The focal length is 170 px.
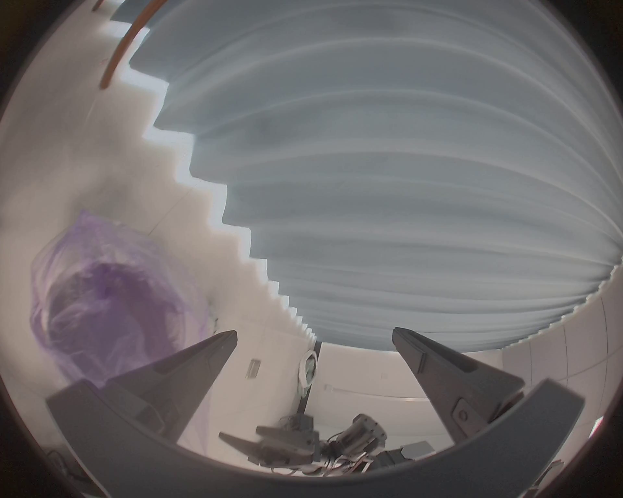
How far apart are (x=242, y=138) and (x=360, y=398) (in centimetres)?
264.5

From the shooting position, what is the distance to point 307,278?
774 millimetres

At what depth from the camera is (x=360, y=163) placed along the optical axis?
1.047 feet

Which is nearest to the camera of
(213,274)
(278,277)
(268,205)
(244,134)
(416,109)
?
(416,109)

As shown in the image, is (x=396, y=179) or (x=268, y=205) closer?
(x=396, y=179)

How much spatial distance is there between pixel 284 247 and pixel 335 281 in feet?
0.893

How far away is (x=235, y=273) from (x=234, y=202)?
1.004 ft

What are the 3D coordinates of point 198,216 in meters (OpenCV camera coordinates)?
(-0.369, -0.107, 0.474)

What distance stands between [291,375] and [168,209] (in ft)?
5.412

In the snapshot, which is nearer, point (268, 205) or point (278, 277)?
point (268, 205)

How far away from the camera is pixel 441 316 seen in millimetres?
736

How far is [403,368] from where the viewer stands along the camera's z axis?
5.526ft

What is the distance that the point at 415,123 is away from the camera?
22.2cm

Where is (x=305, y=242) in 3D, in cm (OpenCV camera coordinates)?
(-2.3, -2.6, 62.0)

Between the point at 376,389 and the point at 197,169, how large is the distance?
263.0cm

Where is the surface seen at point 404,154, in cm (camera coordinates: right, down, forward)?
(16.4, -16.9, 24.9)

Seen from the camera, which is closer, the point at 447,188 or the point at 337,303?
the point at 447,188

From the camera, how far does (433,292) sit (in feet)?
1.949

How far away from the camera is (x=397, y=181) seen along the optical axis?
0.367m

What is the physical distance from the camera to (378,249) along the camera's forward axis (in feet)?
1.799

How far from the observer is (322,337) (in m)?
1.855

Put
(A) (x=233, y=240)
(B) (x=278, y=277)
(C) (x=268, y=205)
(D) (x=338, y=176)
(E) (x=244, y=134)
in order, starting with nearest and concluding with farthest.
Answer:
(E) (x=244, y=134)
(D) (x=338, y=176)
(C) (x=268, y=205)
(A) (x=233, y=240)
(B) (x=278, y=277)

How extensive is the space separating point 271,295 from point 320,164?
0.810 metres
